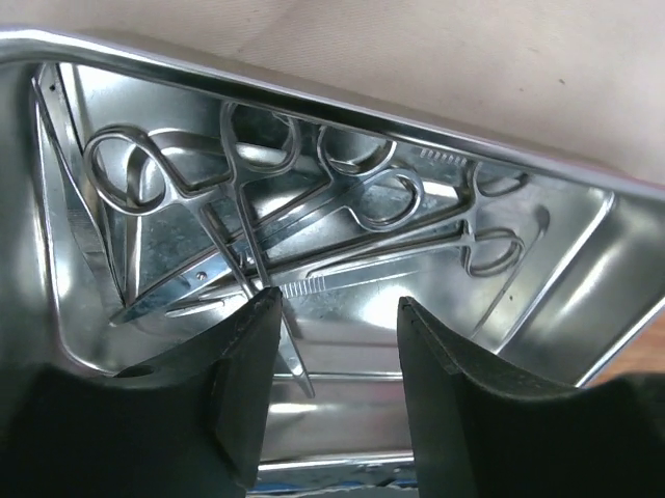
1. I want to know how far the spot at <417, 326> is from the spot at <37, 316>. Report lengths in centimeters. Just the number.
13.7
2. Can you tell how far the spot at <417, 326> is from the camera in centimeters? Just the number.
10.9
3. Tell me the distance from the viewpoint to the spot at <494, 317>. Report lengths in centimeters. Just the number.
21.8
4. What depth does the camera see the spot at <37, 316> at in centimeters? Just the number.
14.7
